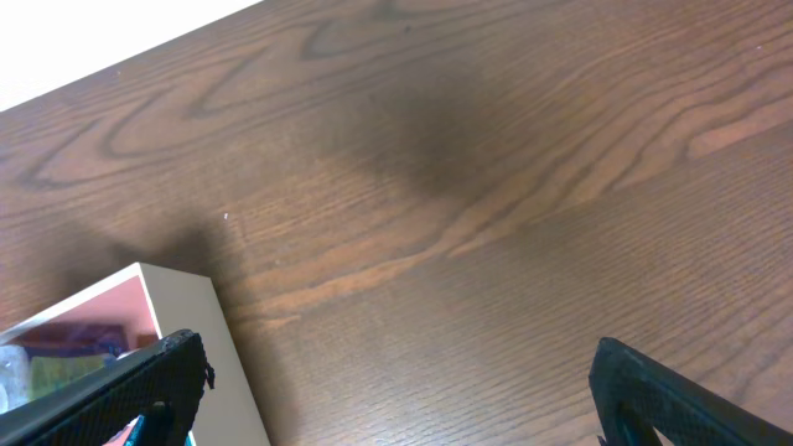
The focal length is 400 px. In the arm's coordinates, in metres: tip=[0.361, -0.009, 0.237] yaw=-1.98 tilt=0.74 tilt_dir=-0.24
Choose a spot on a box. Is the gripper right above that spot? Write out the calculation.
Box: at (153, 299)
Spot straight below the gripper: (439, 352)
Offset right in the image: about -0.194 m
Offset up in the image: about 0.035 m
Image right, in the arm's axes = (cos(yaw), sin(yaw)) = (cos(-1.98), sin(-1.98)) = (-0.398, -0.917)
Image up, in the arm's axes = (-sin(yaw), cos(yaw)) = (0.917, -0.398)
Move = offset right * image right + offset up * image up = -0.194 * (-0.398, -0.917) + 0.035 * (0.917, -0.398) = (0.109, 0.164) m
New position = tip + move = (0.361, -0.009) + (0.109, 0.164) = (0.470, 0.155) m
Length of the move = sqrt(0.109^2 + 0.164^2) = 0.197 m
Lined up (within 0.02 m)? 0.197 >= 0.02, so no
